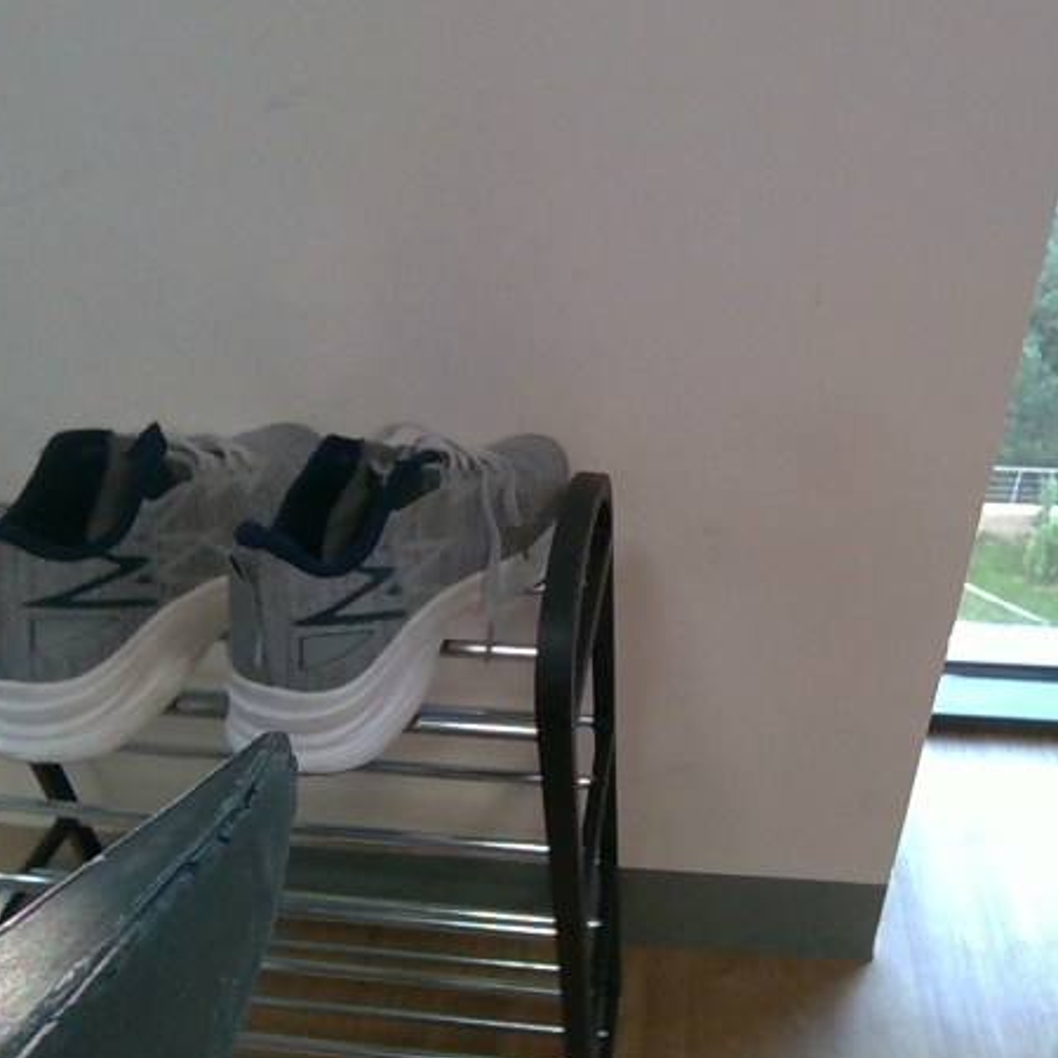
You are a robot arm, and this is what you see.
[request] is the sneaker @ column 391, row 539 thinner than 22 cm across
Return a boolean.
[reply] True
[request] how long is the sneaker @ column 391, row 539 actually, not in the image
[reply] Roughly 18.1 cm
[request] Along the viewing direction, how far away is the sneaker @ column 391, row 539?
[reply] Roughly 41.2 cm
